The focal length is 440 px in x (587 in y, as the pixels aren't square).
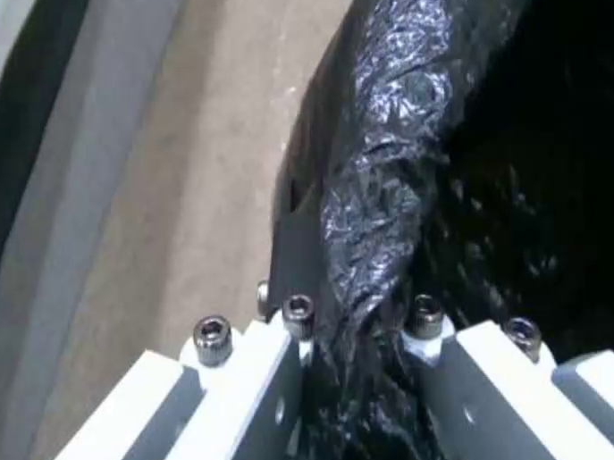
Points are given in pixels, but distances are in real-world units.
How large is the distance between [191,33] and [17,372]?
41.5 cm

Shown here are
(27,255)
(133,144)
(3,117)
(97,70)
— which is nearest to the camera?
(3,117)

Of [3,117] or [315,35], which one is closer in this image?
[3,117]

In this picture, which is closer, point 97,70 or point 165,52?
point 97,70

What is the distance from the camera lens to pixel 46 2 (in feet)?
1.113

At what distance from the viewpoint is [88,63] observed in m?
0.489

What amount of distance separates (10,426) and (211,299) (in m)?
0.221

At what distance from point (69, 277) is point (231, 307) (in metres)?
0.195

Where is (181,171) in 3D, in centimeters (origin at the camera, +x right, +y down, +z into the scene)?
(-16.6, -5.8, 57.6)

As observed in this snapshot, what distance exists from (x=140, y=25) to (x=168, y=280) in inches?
10.43

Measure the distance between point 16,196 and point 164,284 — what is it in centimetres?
20.8

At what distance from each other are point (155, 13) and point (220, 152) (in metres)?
0.187

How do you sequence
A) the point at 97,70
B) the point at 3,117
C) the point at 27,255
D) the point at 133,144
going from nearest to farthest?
the point at 3,117 → the point at 27,255 → the point at 97,70 → the point at 133,144

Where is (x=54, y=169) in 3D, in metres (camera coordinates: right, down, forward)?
(-0.272, -0.049, 0.462)

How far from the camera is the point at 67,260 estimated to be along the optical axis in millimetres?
504

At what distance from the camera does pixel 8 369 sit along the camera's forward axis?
0.435 metres

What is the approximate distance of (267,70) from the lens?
612 mm

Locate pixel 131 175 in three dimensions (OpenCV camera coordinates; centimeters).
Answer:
(-23.8, -5.6, 58.6)

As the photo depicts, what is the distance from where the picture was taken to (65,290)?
50.7 cm

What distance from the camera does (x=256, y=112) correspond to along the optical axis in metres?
0.589

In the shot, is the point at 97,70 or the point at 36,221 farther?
the point at 97,70

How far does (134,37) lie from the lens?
0.568 m

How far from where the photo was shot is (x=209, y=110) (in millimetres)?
603
